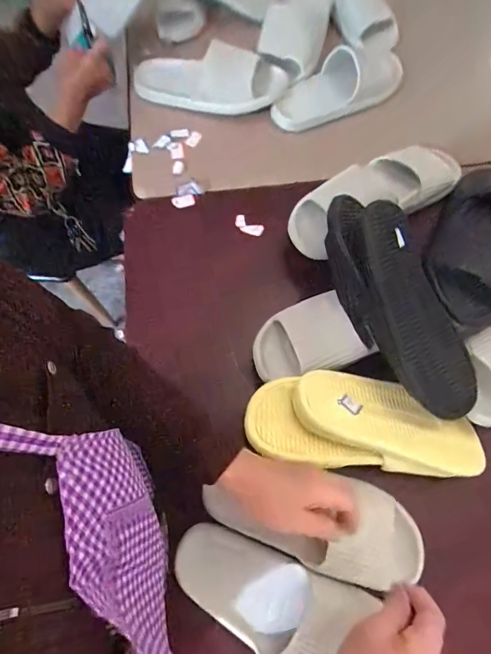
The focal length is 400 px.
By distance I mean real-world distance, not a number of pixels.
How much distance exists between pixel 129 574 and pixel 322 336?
0.36 meters

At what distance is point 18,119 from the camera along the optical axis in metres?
0.71

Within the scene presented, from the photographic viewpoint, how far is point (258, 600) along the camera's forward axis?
18.27 inches

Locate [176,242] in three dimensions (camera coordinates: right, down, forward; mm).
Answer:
(-135, -166, 780)

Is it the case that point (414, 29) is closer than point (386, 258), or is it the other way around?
point (386, 258)

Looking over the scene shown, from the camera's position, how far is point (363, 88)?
0.73m

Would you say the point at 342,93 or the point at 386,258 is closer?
the point at 386,258

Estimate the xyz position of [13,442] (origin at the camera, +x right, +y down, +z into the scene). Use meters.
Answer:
(-0.113, 0.056, 0.194)

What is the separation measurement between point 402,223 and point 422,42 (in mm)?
742

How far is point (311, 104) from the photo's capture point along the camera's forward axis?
720 mm

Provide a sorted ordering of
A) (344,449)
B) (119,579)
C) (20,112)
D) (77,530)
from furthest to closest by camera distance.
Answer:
(20,112), (344,449), (119,579), (77,530)

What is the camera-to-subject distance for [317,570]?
1.472 feet

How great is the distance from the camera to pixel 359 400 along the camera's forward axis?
482mm

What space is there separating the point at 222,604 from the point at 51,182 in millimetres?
786

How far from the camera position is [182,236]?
2.440ft

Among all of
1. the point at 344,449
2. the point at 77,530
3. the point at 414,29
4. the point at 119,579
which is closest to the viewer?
the point at 77,530

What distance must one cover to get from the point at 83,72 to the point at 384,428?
0.74m

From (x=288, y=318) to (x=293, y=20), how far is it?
72.6cm

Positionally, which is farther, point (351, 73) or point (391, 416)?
point (351, 73)

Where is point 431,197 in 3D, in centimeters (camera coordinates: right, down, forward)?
(30.9, -21.6, 66.1)

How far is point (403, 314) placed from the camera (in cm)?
53.5

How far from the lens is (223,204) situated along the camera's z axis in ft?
2.23

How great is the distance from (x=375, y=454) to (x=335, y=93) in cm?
62.9
